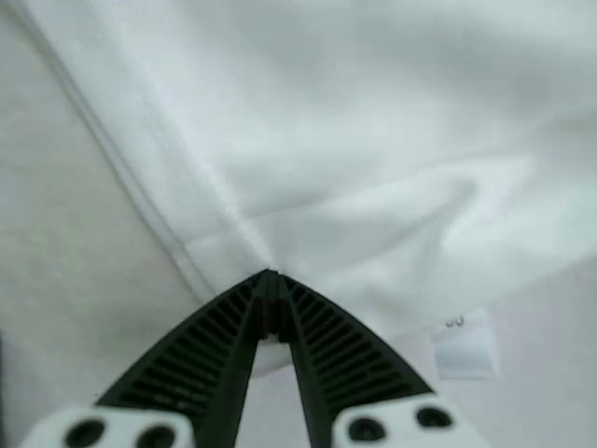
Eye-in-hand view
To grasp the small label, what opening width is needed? about 1.9 cm
